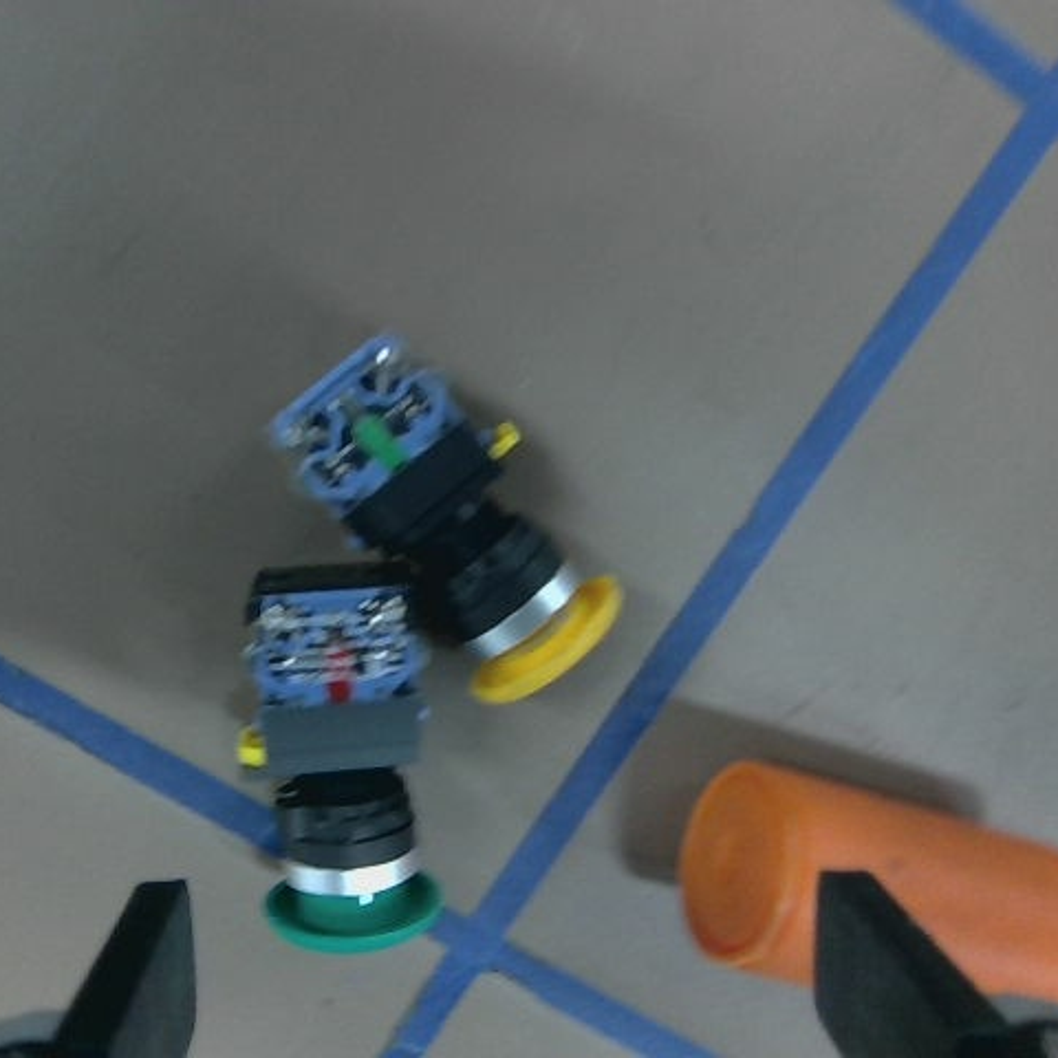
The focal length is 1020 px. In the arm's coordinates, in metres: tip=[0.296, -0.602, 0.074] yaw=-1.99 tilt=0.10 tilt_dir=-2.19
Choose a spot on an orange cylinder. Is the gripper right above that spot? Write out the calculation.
Orange cylinder: pixel (1006, 902)
Spot straight below the gripper: (436, 732)
Error right in the picture ≈ 0.120 m
Error up in the picture ≈ -0.034 m
Picture right, in the arm's axes = (cos(yaw), sin(yaw)) = (cos(-1.99), sin(-1.99)) = (-0.407, -0.913)
Picture up, in the arm's axes = (-sin(yaw), cos(yaw)) = (0.913, -0.407)
Move = error right × picture right + error up × picture up = 0.120 × (-0.407, -0.913) + (-0.034) × (0.913, -0.407) = (-0.080, -0.096) m
New position = tip + move = (0.296, -0.602) + (-0.080, -0.096) = (0.216, -0.698) m
Length of the move = √((-0.080)² + (-0.096)²) = 0.125 m
Lined up (within 0.02 m)? 0.125 ≥ 0.02, so no
